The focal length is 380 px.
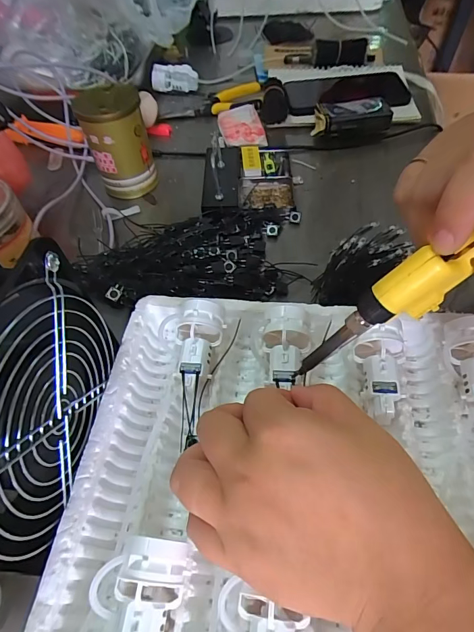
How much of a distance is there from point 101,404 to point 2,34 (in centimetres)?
50.1

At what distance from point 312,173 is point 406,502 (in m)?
0.395

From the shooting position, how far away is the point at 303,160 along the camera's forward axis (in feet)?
1.598

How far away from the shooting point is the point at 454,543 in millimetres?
145

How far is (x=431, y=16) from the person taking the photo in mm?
1603

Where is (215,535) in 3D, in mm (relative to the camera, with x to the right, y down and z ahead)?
(-10, 104, 182)

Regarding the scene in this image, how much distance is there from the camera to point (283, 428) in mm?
175

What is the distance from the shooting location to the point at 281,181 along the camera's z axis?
440 millimetres

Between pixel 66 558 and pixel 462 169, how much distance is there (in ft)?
0.909

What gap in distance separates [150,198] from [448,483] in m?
0.399

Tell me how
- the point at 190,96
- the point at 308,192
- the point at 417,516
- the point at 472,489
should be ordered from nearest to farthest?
the point at 417,516 → the point at 472,489 → the point at 308,192 → the point at 190,96

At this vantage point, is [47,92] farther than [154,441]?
Yes

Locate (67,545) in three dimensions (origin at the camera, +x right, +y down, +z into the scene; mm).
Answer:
(-93, 126, 210)

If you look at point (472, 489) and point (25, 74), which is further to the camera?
point (25, 74)

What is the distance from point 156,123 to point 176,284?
0.307m

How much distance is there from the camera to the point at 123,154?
410 mm

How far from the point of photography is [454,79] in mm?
739

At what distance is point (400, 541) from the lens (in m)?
0.148

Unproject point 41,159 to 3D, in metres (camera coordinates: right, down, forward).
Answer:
(-0.277, -0.223, 0.541)

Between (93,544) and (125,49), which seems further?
(125,49)

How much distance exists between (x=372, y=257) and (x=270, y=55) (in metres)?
0.460

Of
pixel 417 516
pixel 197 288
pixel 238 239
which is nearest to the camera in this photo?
pixel 417 516

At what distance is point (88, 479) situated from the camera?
0.753ft
